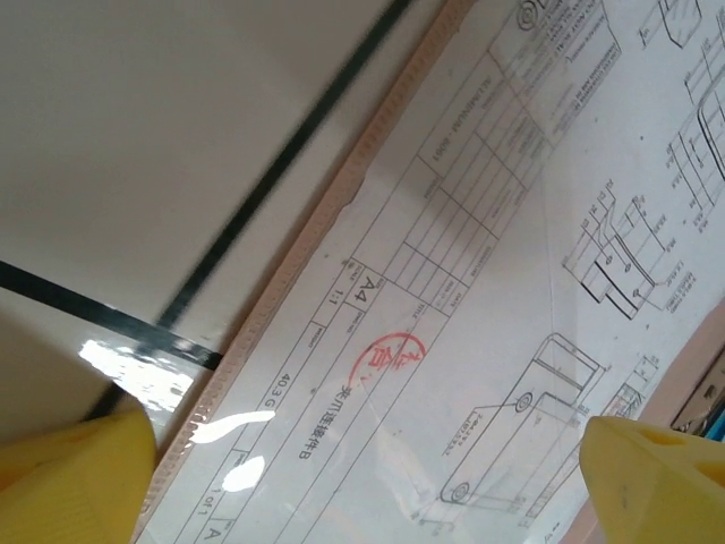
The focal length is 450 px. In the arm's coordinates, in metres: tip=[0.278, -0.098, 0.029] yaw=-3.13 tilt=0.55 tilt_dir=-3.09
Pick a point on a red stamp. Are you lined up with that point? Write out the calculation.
Red stamp: at (399, 350)
Spot straight below the gripper: (320, 381)
Gap right in the picture: about 0.023 m
Gap up in the picture: about 0.002 m
Picture right, in the arm's axes = (cos(yaw), sin(yaw)) = (cos(-3.13), sin(-3.13)) = (-1.000, -0.012)
Picture up, in the arm's axes = (-sin(yaw), cos(yaw)) = (0.012, -1.000)
Move = gap right * picture right + gap up * picture up = 0.023 * (-1.000, -0.012) + 0.002 * (0.012, -1.000) = (-0.023, -0.002) m
Goal = tip + move = (0.278, -0.098) + (-0.023, -0.002) = (0.255, -0.100) m
Distance to move = sqrt((-0.023)^2 + (-0.002)^2) = 0.023 m
Lined up (within 0.02 m)? 0.023 >= 0.02, so no
